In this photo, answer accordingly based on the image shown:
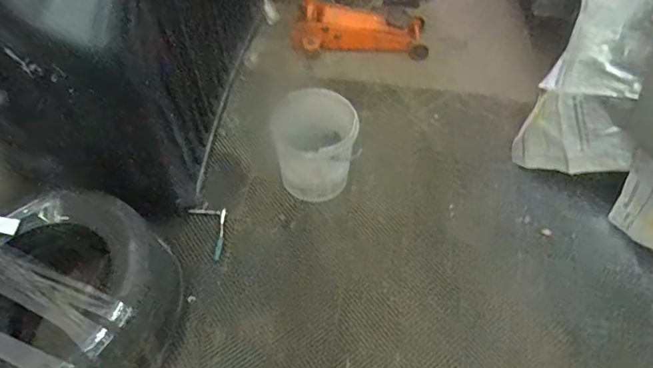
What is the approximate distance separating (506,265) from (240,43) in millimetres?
1493

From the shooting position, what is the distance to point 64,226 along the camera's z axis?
1.349 m

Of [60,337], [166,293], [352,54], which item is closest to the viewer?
[166,293]

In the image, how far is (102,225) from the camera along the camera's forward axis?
1432 mm

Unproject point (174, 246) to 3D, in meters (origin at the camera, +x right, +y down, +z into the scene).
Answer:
(-0.492, 0.201, 1.518)

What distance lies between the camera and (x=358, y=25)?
2194 millimetres

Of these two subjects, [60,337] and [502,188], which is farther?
[502,188]

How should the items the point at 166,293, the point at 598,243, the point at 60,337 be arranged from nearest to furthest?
the point at 166,293 → the point at 60,337 → the point at 598,243

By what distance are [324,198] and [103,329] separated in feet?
2.756

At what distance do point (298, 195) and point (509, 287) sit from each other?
83.8 centimetres

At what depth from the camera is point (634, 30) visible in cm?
129.7

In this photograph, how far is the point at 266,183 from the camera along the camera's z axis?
1712mm

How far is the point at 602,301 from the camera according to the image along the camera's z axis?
1.645m

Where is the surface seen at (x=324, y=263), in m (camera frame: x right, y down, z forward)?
(-0.009, 0.293, 1.731)

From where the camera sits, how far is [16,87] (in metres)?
1.229

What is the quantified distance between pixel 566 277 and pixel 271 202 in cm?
108.7

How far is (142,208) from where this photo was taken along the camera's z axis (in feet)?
5.032

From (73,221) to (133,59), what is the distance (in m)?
0.523

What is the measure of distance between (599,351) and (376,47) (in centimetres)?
152.8

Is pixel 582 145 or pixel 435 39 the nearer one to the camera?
pixel 582 145

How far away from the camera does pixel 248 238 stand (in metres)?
1.652

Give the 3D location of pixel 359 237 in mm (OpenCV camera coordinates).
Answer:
(124, 200, 1775)

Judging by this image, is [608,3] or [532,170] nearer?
[608,3]
